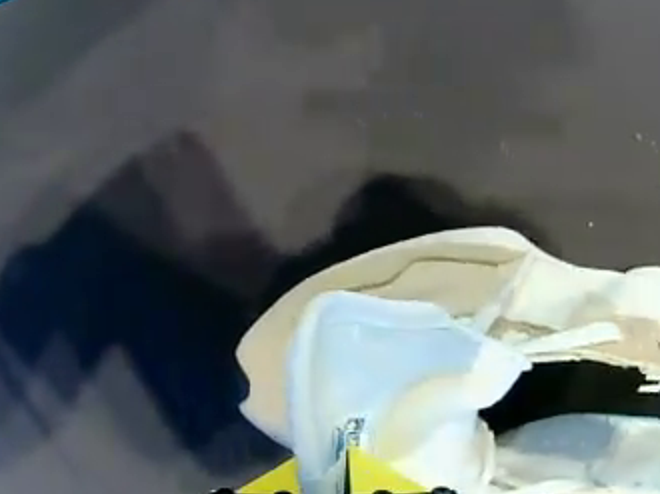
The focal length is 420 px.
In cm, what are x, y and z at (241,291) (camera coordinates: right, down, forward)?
(-4.5, 2.2, 21.2)

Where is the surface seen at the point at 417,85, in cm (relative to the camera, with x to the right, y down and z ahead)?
(4.4, -8.4, 20.4)

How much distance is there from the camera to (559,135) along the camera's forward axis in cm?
19.9

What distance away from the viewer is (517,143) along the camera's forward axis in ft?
0.66

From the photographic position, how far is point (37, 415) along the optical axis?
8.80 inches

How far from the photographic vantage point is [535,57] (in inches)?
7.86

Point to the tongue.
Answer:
[371,381]

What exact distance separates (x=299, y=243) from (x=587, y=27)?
21.6cm

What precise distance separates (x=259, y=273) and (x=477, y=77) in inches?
6.05

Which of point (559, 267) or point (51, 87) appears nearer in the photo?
point (559, 267)

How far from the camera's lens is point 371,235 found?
8.14 inches

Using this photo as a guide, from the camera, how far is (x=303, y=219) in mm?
209

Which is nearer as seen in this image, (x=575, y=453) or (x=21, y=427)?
(x=575, y=453)

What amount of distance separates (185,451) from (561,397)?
0.668 ft

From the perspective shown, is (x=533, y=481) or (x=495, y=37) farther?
(x=495, y=37)

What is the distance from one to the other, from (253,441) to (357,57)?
21.4 cm

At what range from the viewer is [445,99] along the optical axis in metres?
0.20

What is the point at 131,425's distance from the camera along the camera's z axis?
21.7 centimetres
